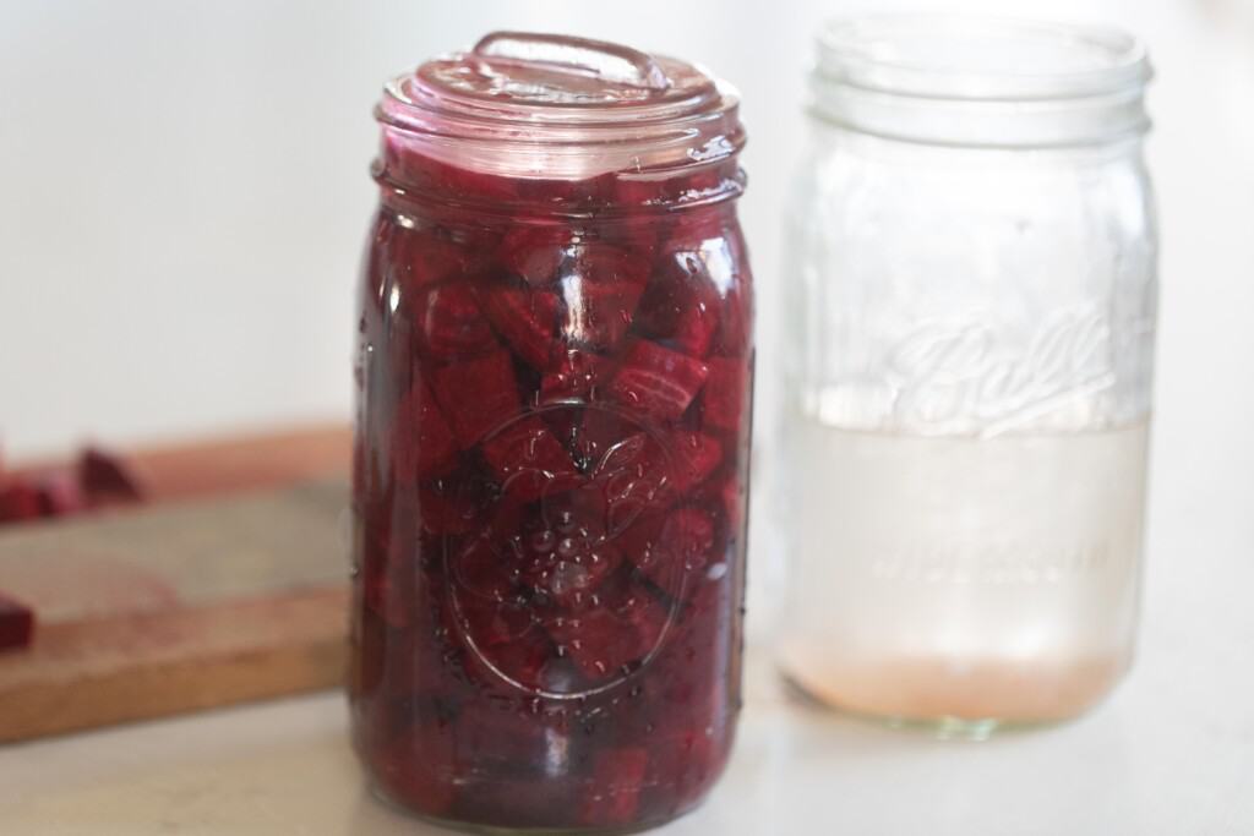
> Tell me the distance from the viewpoint to the surface at [937, 162].
Approximately 78.4 cm
> Tell me the distance from the viewpoint to the diced beet cube located at [601, 294].
Approximately 69.7 cm
> Tell me the distance from the viewpoint to the jar base located at [963, 701].
Approximately 79.7 cm
> Tell me the distance from the viewpoint to the red beet chunk located at [610, 634].
Approximately 71.4 cm
> Tell me the distance from the viewpoint to the jar neck located at [561, 129].
Approximately 69.4 cm
